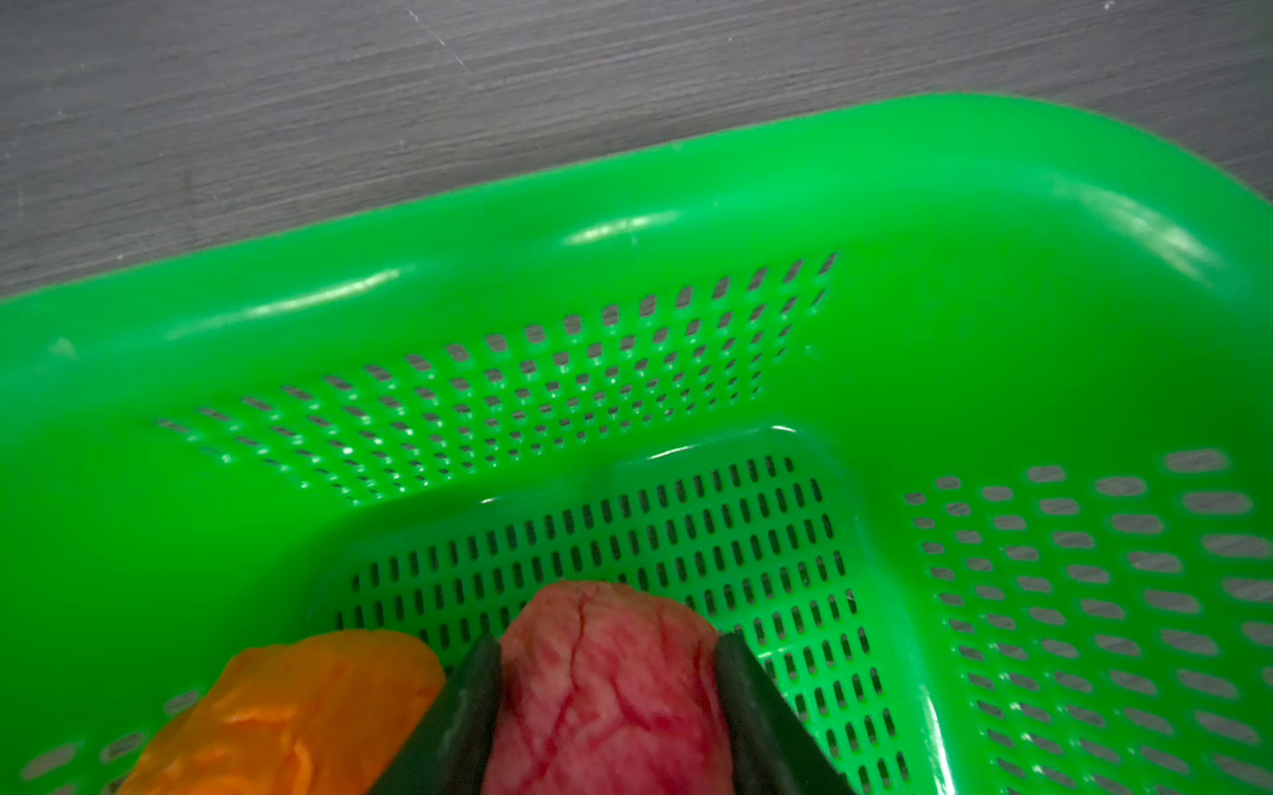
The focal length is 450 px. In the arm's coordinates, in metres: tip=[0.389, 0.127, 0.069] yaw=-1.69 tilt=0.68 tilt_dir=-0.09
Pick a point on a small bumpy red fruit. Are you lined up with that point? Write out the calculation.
Small bumpy red fruit: at (607, 709)
Spot straight below the gripper: (619, 653)
Error right in the picture ≈ -0.002 m
Error up in the picture ≈ -0.004 m
Picture right, in the arm's axes = (cos(yaw), sin(yaw)) = (cos(-1.69), sin(-1.69)) = (-0.119, -0.993)
Picture up, in the arm's axes = (-sin(yaw), cos(yaw)) = (0.993, -0.119)
Move = error right · picture right + error up · picture up = -0.002 · (-0.119, -0.993) + (-0.004) · (0.993, -0.119) = (-0.004, 0.002) m
New position = tip + move = (0.389, 0.127) + (-0.004, 0.002) = (0.385, 0.129) m
Distance to move = √((-0.004)² + 0.002²) = 0.004 m
Lined up (within 0.02 m)? 0.004 < 0.02, so yes
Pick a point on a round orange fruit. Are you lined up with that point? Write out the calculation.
Round orange fruit: at (297, 709)
Spot straight below the gripper: (619, 653)
Error right in the picture ≈ -0.064 m
Error up in the picture ≈ -0.010 m
Picture right, in the arm's axes = (cos(yaw), sin(yaw)) = (cos(-1.69), sin(-1.69)) = (-0.119, -0.993)
Picture up, in the arm's axes = (-sin(yaw), cos(yaw)) = (0.993, -0.119)
Move = error right · picture right + error up · picture up = -0.064 · (-0.119, -0.993) + (-0.010) · (0.993, -0.119) = (-0.002, 0.065) m
New position = tip + move = (0.389, 0.127) + (-0.002, 0.065) = (0.387, 0.192) m
Distance to move = √((-0.002)² + 0.065²) = 0.065 m
Lined up (within 0.02 m)? 0.065 ≥ 0.02, so no
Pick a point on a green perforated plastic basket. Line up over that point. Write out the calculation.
Green perforated plastic basket: at (619, 206)
Spot straight below the gripper: (619, 653)
Error right in the picture ≈ 0.000 m
Error up in the picture ≈ 0.072 m
Picture right, in the arm's axes = (cos(yaw), sin(yaw)) = (cos(-1.69), sin(-1.69)) = (-0.119, -0.993)
Picture up, in the arm's axes = (-sin(yaw), cos(yaw)) = (0.993, -0.119)
Move = error right · picture right + error up · picture up = 0.000 · (-0.119, -0.993) + 0.072 · (0.993, -0.119) = (0.071, -0.009) m
New position = tip + move = (0.389, 0.127) + (0.071, -0.009) = (0.460, 0.118) m
Distance to move = √(0.071² + (-0.009)²) = 0.072 m
Lined up before the move (within 0.02 m)? 0.072 ≥ 0.02, so no
